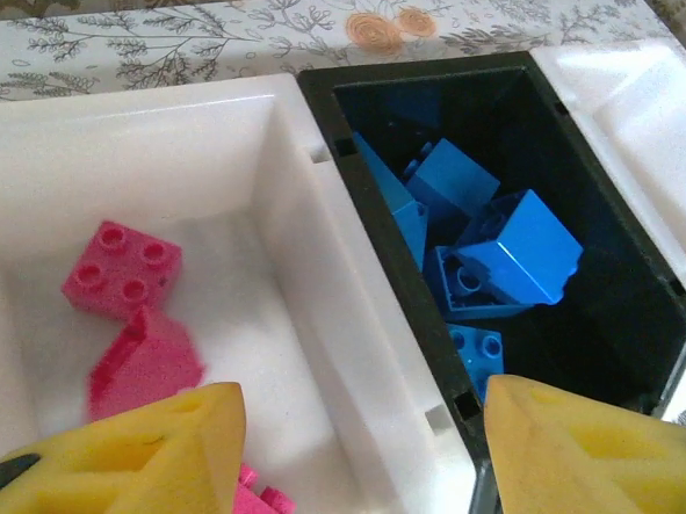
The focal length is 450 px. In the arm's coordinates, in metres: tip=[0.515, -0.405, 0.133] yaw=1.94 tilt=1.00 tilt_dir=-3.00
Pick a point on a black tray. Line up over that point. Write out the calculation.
Black tray: pixel (632, 294)
Spot straight below the gripper: (278, 442)
Gap right in the picture ≈ 0.132 m
Gap up in the picture ≈ 0.054 m
Picture right, in the arm's axes = (cos(yaw), sin(yaw)) = (cos(1.94), sin(1.94)) = (-0.361, 0.933)
Picture up, in the arm's axes = (-sin(yaw), cos(yaw)) = (-0.933, -0.361)
Move = gap right * picture right + gap up * picture up = 0.132 * (-0.361, 0.933) + 0.054 * (-0.933, -0.361) = (-0.098, 0.104) m
Goal = tip + move = (0.515, -0.405) + (-0.098, 0.104) = (0.417, -0.301) m
Distance to move = sqrt((-0.098)^2 + 0.104^2) = 0.143 m
Already lined up (within 0.02 m)? 0.143 >= 0.02, so no
